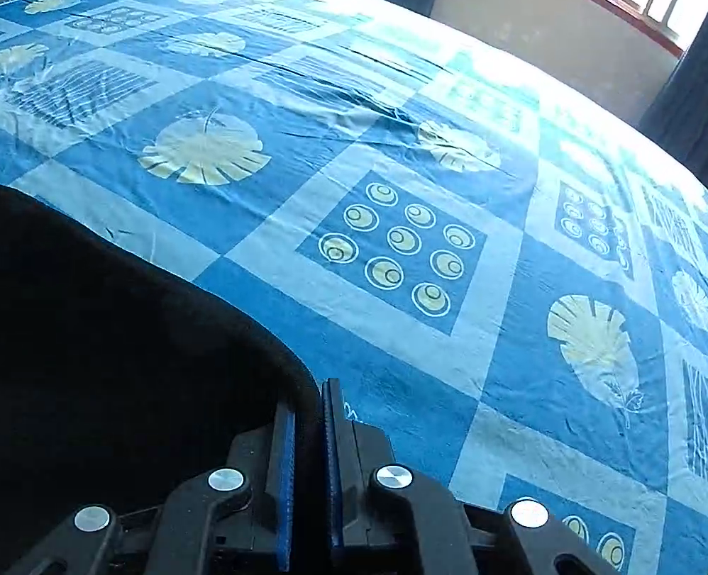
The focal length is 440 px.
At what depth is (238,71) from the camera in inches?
21.11

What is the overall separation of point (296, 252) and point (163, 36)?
0.521 meters

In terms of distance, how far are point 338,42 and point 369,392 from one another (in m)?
0.684

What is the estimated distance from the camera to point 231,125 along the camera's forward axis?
0.438 metres

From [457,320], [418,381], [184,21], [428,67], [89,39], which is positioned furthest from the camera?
[428,67]

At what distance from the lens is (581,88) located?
229.9cm

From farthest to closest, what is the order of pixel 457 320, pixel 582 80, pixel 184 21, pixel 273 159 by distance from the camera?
pixel 582 80
pixel 184 21
pixel 273 159
pixel 457 320

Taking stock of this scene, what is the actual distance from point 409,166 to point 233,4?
640mm

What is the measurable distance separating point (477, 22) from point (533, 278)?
260.2 centimetres

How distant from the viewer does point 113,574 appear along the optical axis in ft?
0.168

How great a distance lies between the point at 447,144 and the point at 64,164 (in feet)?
1.499

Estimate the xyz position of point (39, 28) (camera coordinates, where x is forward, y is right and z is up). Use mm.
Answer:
(529, -556, 478)

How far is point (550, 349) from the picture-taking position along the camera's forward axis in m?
0.359

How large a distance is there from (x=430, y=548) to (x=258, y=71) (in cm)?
61.6

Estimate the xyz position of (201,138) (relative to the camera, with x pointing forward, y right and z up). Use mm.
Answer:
(412, -155, 155)

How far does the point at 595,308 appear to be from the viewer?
1.373ft

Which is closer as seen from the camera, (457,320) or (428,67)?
(457,320)

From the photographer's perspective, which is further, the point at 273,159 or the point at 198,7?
the point at 198,7

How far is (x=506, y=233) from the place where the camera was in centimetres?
45.4

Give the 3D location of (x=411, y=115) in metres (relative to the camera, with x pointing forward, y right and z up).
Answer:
(0.574, 0.083, 0.239)

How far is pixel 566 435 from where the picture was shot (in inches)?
11.87

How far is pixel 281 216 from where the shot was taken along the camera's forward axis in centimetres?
36.8

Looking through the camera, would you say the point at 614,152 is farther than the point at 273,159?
Yes
